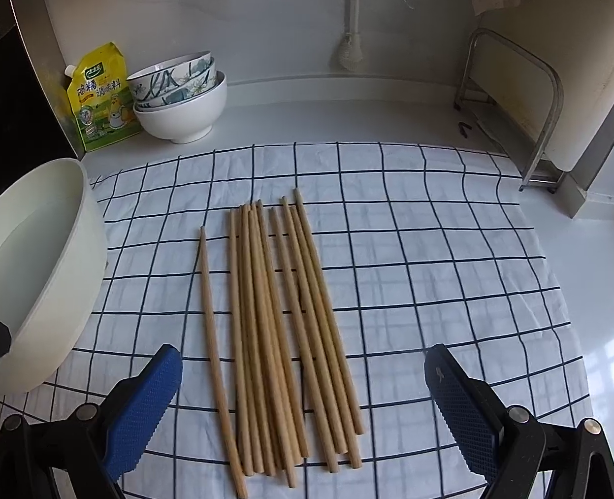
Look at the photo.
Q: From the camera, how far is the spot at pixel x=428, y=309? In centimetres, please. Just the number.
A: 23.0
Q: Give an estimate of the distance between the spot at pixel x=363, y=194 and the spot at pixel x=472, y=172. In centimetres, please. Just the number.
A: 13.0
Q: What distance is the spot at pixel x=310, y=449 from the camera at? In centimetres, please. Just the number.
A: 16.9
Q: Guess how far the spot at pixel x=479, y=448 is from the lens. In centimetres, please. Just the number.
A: 5.9
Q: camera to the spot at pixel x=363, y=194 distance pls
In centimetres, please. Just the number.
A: 30.8
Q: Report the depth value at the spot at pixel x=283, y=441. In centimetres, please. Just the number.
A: 16.7
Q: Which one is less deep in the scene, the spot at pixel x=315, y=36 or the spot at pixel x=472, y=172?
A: spot at pixel x=472, y=172
